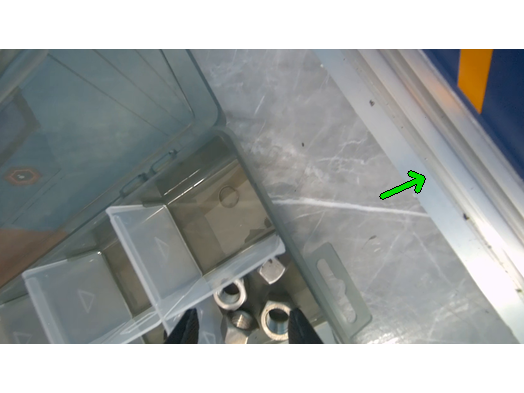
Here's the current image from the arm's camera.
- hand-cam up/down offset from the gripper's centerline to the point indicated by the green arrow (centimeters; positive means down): -3.5
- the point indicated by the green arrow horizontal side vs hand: right
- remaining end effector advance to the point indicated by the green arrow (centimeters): 7.5
